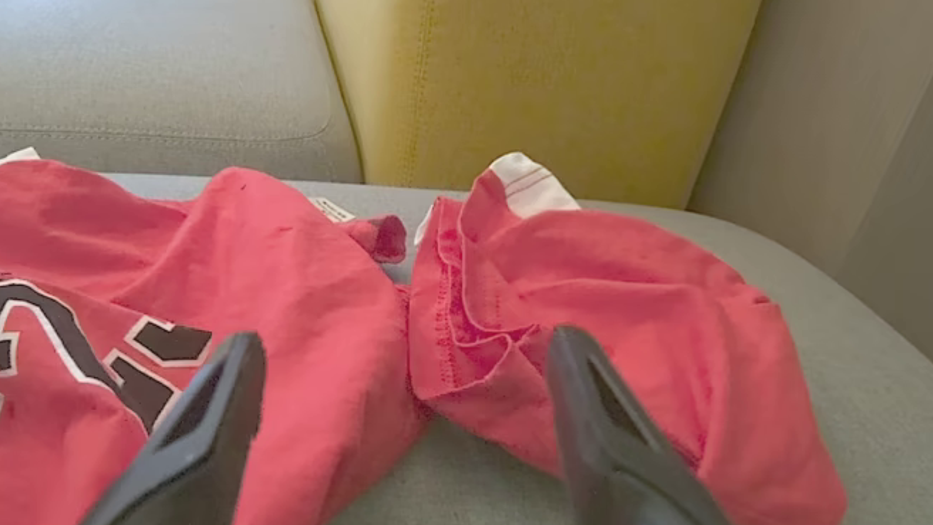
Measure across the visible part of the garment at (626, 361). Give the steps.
Actual size ≈ 17.0 cm
Edges: (416, 252), (834, 469)
Size in pixels = √((834 - 416)² + (469 - 252)²) = 471 px
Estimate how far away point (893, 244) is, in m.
0.520
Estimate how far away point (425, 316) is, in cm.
27.0
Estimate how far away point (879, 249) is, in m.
0.520
